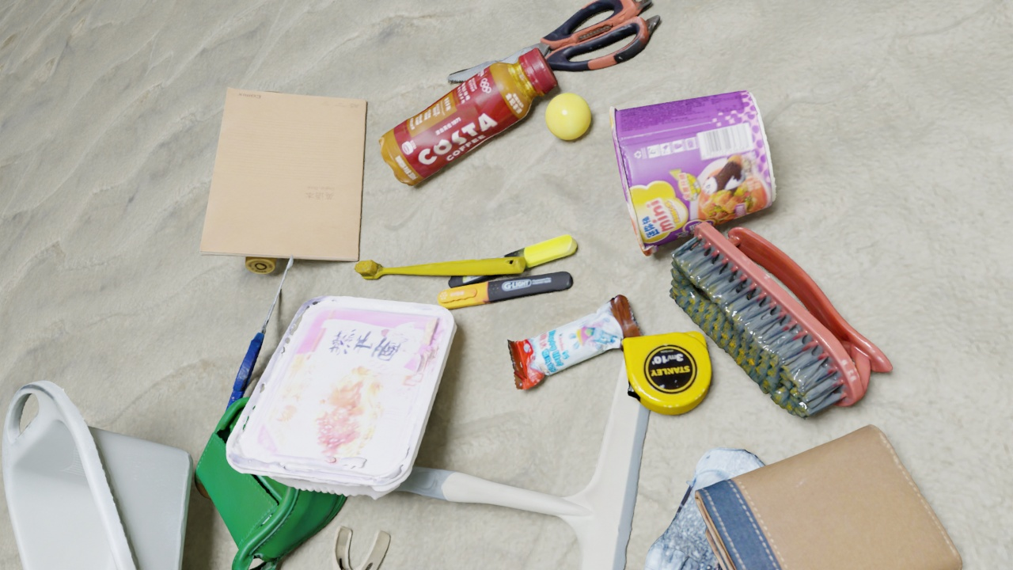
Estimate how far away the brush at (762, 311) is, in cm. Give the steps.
Edge pixels: (693, 231), (861, 398)
True span parallel to the image plane ≈ 15.3 cm
Span in pixels = √((861 - 693)² + (398 - 231)²) = 237 px
Focal length ≈ 730 px
Distance from the camera = focal length · true span / span in pixels = 730 · 15.3 / 237 = 47.1 cm
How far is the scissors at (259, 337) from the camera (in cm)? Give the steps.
Edge pixels: (289, 258), (237, 399)
True span parallel to the image plane ≈ 14.2 cm
Span in pixels = √((289 - 237)² + (399 - 258)²) = 150 px
Distance from the camera = focal length · true span / span in pixels = 730 · 14.2 / 150 = 69.1 cm
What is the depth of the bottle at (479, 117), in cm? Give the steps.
Edge pixels: (389, 166), (548, 64)
True span parallel to the image plane ≈ 17.9 cm
Span in pixels = √((548 - 389)² + (166 - 64)²) = 189 px
Distance from the camera = focal length · true span / span in pixels = 730 · 17.9 / 189 = 69.1 cm
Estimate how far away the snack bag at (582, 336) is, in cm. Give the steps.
Edge pixels: (513, 368), (634, 317)
True span parallel to the image plane ≈ 10.0 cm
Span in pixels = √((634 - 513)² + (368 - 317)²) = 131 px
Distance from the camera = focal length · true span / span in pixels = 730 · 10.0 / 131 = 55.7 cm
